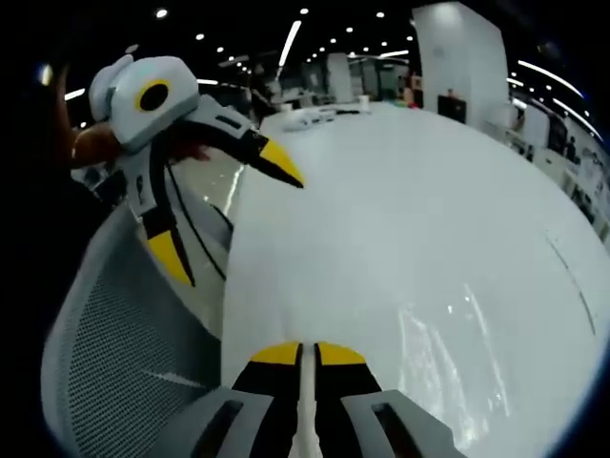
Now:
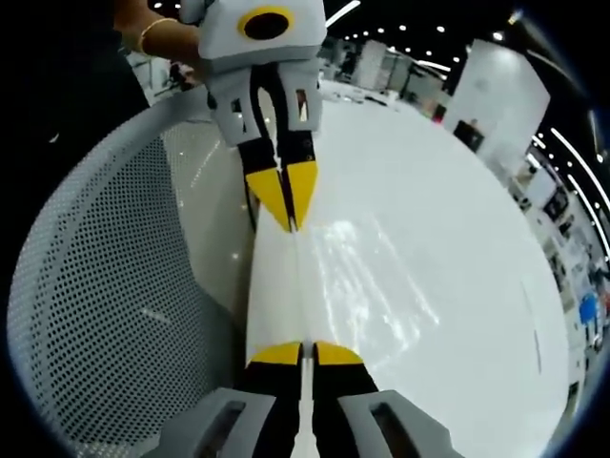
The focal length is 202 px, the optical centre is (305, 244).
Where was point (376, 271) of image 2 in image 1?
[344, 299]
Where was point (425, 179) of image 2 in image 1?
[405, 173]
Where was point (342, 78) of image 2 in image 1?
[320, 101]
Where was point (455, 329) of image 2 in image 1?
[461, 339]
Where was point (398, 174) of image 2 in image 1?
[372, 179]
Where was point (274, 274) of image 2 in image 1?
[240, 325]
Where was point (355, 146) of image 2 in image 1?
[324, 168]
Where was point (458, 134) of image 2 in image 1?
[442, 110]
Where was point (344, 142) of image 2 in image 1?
[312, 168]
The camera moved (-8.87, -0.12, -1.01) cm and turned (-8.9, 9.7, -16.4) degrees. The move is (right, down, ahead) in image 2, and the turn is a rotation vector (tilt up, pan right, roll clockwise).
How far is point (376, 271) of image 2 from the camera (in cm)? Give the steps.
In image 1: (344, 299)
Lens distortion: small
With the camera's turn undone = (344, 299) rotated by (8.9, -9.7, 16.4) degrees = (297, 270)
Parallax in x = 297 - 376 = -79 px
Pixels from centre = 297 - 305 = -8 px
Depth = (focal length * move right - pixels from centre * move ahead) / parallax = (202 * (-8.87) - (-8) * (-1.01)) / (-79) = (-1791.74 - 8.08) / (-79) = -1799.82 / (-79) = 22.8 cm
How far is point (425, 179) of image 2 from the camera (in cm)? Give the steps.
In image 1: (405, 173)
Lens distortion: too large to triangulate
Depth ~ 39.4 cm
